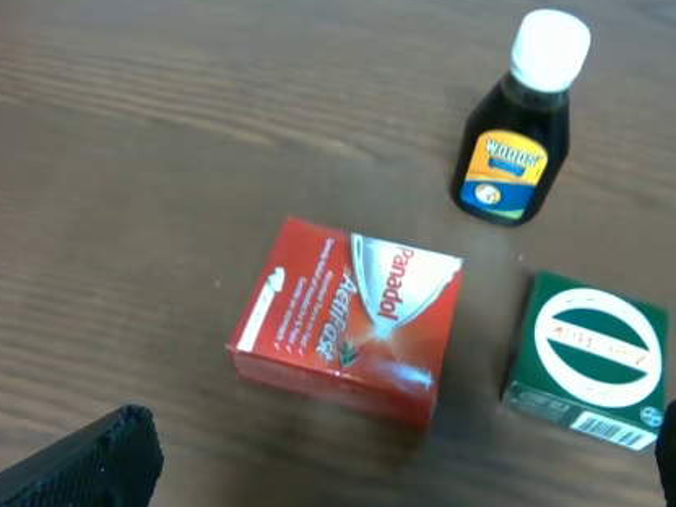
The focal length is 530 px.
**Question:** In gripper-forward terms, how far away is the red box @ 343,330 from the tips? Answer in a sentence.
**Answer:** For the fingertips to be even with the red box @ 343,330, the arm must advance 109 millimeters.

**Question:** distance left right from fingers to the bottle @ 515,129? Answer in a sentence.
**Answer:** The arm's lateral step to align the jaws with the bottle @ 515,129 is 56 millimeters right.

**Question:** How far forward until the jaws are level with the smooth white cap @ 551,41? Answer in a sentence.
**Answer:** Only counting the approach direction, the smooth white cap @ 551,41 is forward of the fingertip plane by 164 millimeters.

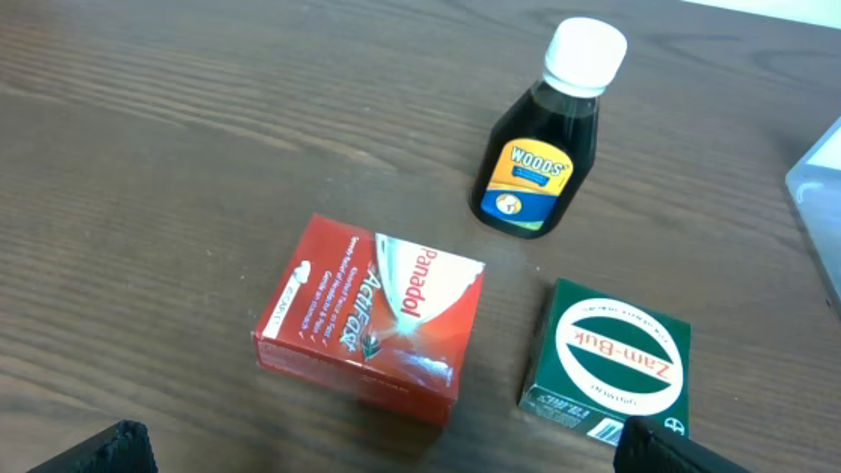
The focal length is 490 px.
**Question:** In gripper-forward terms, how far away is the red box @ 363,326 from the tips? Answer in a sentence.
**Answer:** For the fingertips to be even with the red box @ 363,326, the arm must advance 103 millimeters.

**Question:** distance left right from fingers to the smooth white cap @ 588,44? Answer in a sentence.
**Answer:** The arm's lateral step to align the jaws with the smooth white cap @ 588,44 is 90 millimeters right.

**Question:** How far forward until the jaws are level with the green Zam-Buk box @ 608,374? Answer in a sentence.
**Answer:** Only counting the approach direction, the green Zam-Buk box @ 608,374 is forward of the fingertip plane by 96 millimeters.

